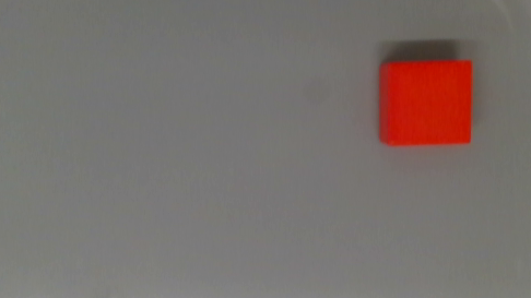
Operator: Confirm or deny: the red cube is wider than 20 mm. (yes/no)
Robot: Yes.
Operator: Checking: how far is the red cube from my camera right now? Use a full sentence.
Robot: Judging by eye, the red cube is 351 mm from the camera.
